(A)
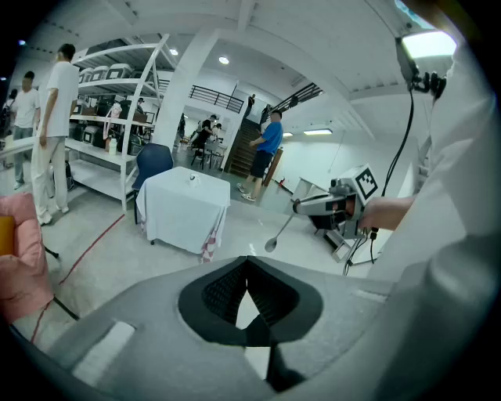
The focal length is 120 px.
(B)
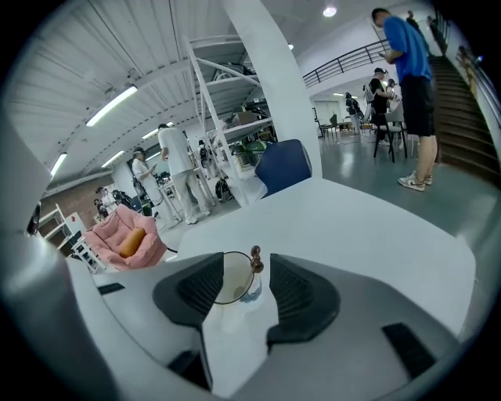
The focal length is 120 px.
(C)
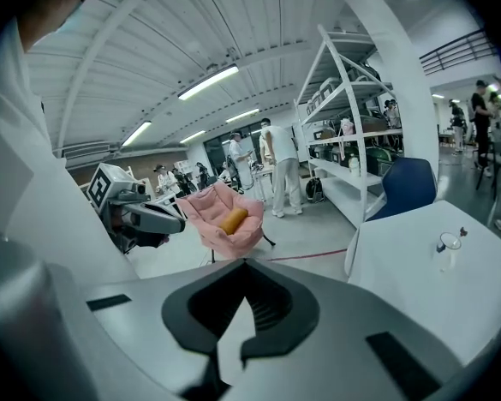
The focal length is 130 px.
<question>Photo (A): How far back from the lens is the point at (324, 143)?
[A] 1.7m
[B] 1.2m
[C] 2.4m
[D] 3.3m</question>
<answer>D</answer>
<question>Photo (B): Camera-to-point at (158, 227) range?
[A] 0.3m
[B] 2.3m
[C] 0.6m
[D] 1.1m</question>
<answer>B</answer>
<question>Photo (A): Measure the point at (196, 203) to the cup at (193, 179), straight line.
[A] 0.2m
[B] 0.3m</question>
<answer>A</answer>
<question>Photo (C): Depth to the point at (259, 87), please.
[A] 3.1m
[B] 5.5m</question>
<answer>A</answer>
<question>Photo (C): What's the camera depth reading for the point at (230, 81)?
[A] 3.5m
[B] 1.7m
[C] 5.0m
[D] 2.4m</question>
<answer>D</answer>
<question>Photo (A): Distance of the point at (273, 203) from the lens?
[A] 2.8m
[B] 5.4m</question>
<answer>A</answer>
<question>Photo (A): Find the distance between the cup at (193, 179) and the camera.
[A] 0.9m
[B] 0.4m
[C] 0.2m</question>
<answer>A</answer>
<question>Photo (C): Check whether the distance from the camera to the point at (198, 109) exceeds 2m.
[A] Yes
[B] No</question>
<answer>A</answer>
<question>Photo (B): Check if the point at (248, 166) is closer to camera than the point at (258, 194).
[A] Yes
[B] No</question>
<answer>B</answer>
